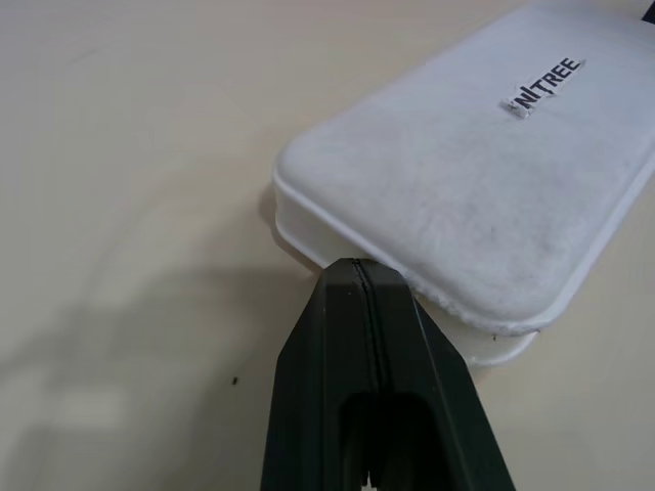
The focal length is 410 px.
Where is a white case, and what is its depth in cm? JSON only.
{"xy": [494, 207], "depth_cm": 9.7}
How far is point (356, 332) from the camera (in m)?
0.064
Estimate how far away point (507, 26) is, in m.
0.173
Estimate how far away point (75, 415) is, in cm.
10.0
